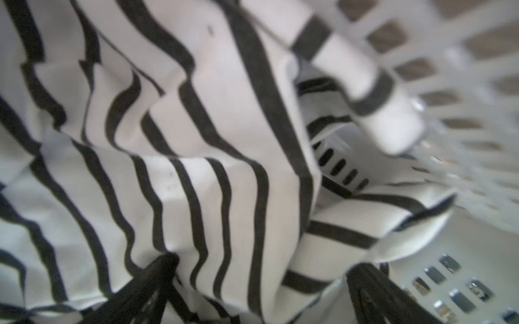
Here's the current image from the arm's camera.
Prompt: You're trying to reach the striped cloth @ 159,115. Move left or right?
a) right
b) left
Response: b

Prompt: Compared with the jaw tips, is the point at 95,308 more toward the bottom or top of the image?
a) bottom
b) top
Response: a

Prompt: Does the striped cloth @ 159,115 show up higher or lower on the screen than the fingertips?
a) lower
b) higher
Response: b

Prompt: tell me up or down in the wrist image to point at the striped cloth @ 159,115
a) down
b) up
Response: b

